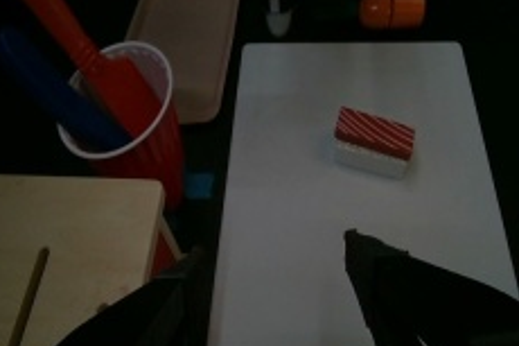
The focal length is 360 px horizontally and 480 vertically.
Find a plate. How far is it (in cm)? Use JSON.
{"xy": [181, 14], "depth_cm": 45.1}
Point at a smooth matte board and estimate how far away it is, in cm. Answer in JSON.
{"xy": [319, 292], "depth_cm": 29.8}
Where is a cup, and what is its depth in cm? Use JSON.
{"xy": [159, 159], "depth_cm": 28.0}
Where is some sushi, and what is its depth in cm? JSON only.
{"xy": [375, 141], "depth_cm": 31.5}
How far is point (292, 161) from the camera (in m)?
0.350
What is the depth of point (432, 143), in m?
0.345
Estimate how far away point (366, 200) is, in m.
0.327
